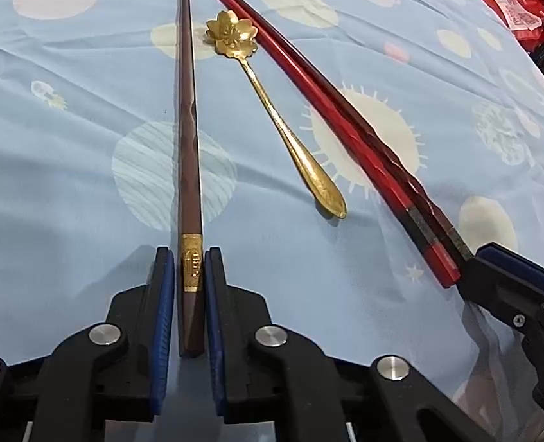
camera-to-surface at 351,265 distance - 0.149 meters
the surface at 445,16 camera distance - 0.305 meters
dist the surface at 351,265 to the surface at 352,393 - 0.078 meters
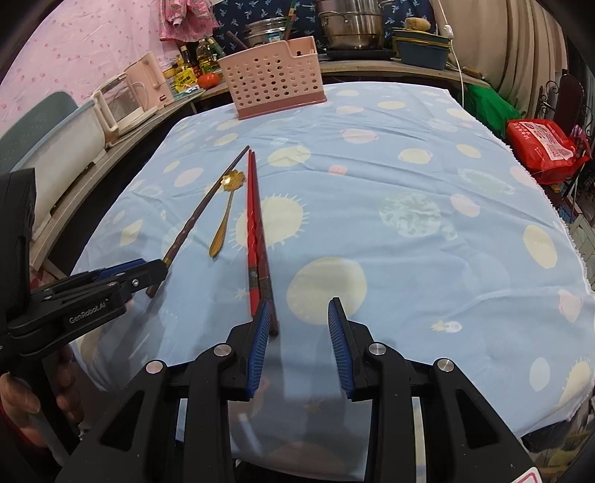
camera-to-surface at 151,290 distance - 0.169 meters
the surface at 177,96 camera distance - 0.677 meters
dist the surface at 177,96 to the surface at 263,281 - 0.947 meters
